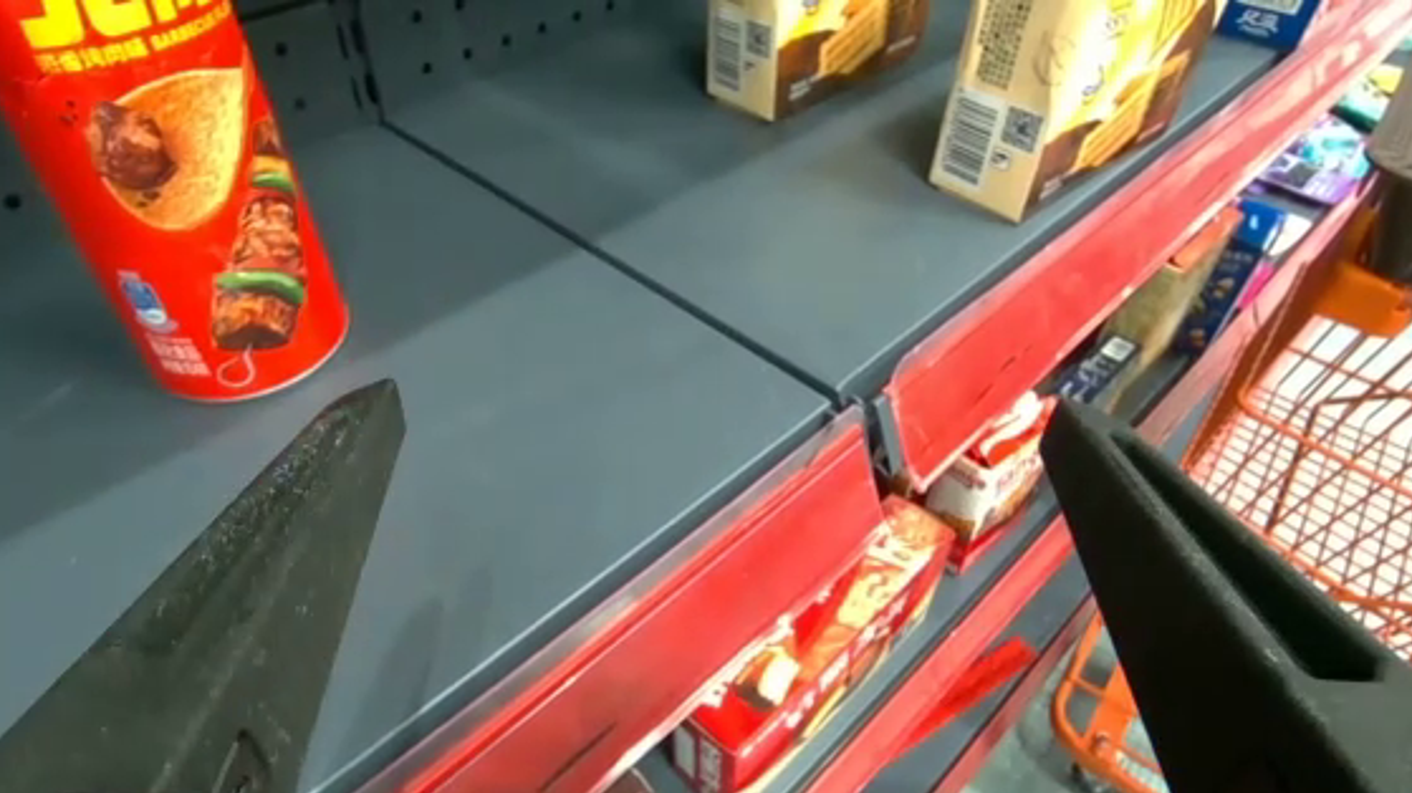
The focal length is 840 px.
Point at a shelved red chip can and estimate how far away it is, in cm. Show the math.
Pixel: (215, 228)
Edges: (63, 215), (280, 134)
Size in the image = √((280 - 63)² + (215 - 134)²) = 232 px
True size ≈ 6.1 cm
Depth = focal length · true size / size in the image = 840 · 6.1 / 232 = 22.1 cm
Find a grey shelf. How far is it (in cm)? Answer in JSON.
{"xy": [604, 279], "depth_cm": 30.5}
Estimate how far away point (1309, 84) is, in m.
0.431
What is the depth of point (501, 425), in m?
0.255
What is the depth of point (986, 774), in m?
1.063
